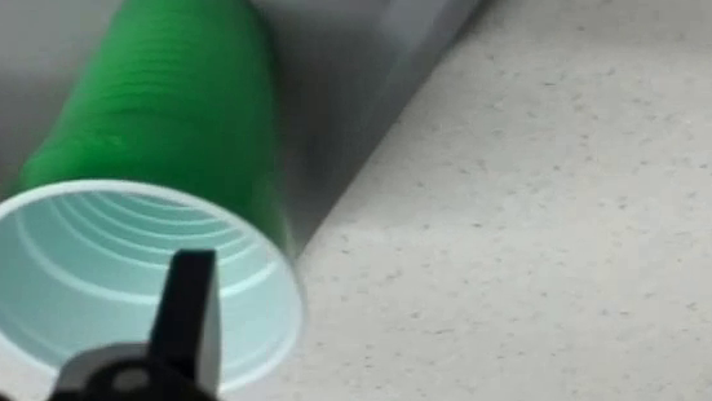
Report the depth value at the green cup at pixel <190, 84>. Report lengths in centimetres. A rough figure will do. 27 centimeters.
Estimate how far from the lens the point at <14, 300> is. Report lengths in centimetres. A rough figure will do. 27 centimeters.
Distance of the point at <31, 291> from the lens? Report lengths in centimetres. A rough figure will do. 28 centimeters.
Of the point at <660, 168> and the point at <5, 314>, is the latter farther from the camera? No.
What distance is the point at <136, 92> from the camera at? Report lengths in centimetres. A rough figure will do. 26 centimeters.
Note to self: check how much farther the point at <646, 265> is from the camera than the point at <604, 86>. Report lengths in centimetres. A rough figure will do. 7 centimeters.
